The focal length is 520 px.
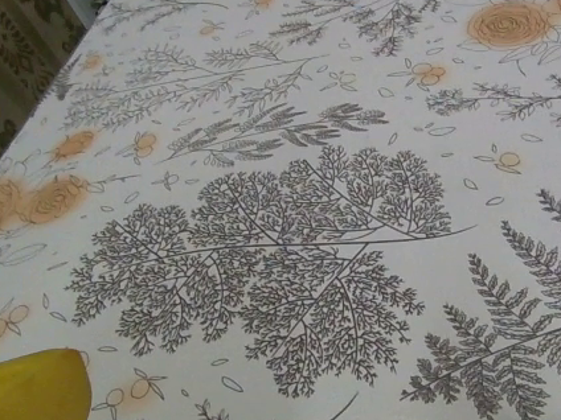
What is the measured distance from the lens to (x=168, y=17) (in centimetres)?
35.1

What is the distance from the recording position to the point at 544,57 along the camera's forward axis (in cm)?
22.3

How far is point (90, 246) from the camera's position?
0.769ft

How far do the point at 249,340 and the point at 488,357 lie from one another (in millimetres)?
79

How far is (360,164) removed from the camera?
21.7 cm

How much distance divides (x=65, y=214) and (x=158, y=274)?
0.230 ft

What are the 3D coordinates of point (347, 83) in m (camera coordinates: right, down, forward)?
(0.033, -0.063, 0.253)

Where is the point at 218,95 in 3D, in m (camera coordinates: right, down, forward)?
(-0.032, -0.061, 0.277)

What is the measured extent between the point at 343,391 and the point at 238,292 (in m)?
0.055

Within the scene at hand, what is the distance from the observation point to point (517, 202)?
181 millimetres

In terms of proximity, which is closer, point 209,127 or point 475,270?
point 475,270

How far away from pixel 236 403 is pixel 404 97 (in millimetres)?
149

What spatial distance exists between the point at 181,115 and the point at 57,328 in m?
0.121

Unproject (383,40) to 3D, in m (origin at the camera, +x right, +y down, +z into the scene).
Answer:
(0.055, -0.091, 0.266)

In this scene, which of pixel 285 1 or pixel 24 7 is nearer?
pixel 285 1

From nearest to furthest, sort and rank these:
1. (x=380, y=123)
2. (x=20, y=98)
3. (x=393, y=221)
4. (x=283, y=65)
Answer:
(x=393, y=221), (x=380, y=123), (x=283, y=65), (x=20, y=98)

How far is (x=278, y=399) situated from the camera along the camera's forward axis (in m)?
0.166

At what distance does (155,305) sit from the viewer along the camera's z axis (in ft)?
0.669

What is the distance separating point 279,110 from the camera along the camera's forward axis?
0.255 m

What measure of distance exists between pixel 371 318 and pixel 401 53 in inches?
5.77

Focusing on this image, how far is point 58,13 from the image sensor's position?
456mm

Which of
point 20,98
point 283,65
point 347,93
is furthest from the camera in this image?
point 20,98
